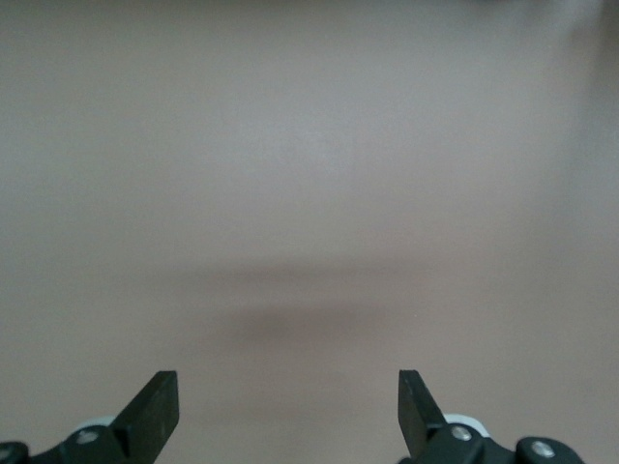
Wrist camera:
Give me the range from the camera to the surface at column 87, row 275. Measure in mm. It's roughly 568mm from the lens.
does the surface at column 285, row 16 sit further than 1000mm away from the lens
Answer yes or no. no
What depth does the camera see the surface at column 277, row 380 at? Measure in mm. Approximately 598mm.
